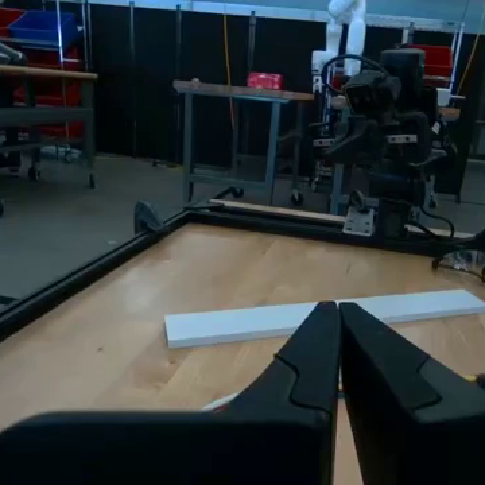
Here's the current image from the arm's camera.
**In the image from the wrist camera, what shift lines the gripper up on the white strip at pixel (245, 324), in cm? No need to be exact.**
7 cm left, then 18 cm down

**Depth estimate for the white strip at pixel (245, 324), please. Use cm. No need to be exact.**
46 cm

